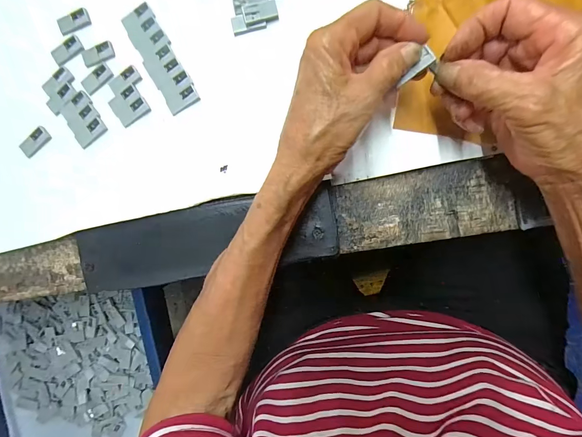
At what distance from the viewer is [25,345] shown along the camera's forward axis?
45.5 centimetres

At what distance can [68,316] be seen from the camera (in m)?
0.435

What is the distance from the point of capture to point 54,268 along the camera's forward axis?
27.3 cm

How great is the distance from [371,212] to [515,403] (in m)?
0.155

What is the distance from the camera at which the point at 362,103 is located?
6.87 inches

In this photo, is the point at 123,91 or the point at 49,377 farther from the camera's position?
the point at 49,377

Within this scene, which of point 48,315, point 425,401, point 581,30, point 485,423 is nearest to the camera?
point 581,30

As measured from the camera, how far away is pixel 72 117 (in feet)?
0.857

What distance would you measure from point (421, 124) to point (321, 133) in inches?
4.42

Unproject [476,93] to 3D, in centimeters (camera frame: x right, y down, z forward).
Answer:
(10.5, -7.1, 18.0)

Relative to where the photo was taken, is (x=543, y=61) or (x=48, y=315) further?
(x=48, y=315)

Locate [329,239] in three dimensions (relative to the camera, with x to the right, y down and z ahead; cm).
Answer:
(3.0, 1.6, 24.9)

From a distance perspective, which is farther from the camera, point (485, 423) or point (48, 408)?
point (48, 408)

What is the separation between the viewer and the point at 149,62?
0.844 feet

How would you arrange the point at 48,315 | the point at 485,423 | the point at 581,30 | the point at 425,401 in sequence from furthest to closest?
the point at 48,315, the point at 425,401, the point at 485,423, the point at 581,30

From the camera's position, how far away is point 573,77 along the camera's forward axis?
0.163m

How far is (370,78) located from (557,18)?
0.097 meters

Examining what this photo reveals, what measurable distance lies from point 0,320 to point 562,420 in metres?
0.654

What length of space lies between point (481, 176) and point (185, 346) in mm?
257

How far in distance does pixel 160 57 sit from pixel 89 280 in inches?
7.76

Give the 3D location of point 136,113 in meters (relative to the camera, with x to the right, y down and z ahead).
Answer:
(-0.130, -0.089, 0.259)

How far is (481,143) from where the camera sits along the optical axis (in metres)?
0.247

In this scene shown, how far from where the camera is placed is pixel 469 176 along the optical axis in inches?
9.99
